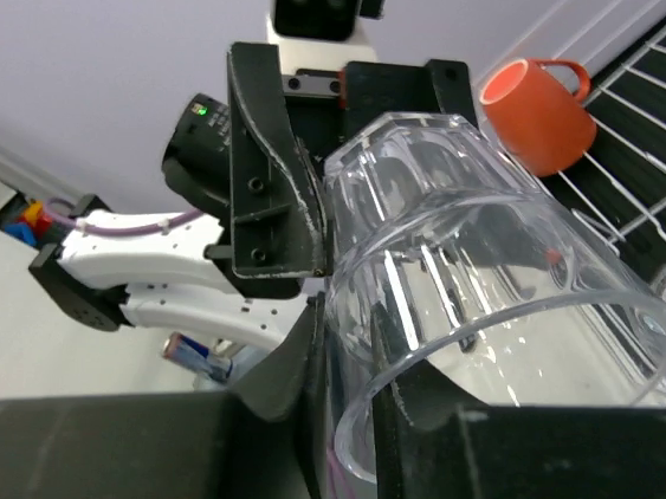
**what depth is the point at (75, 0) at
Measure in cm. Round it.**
55

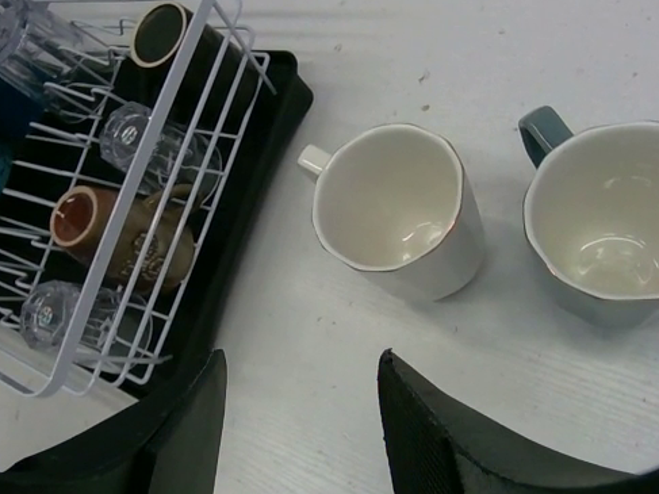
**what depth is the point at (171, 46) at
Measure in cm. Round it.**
35

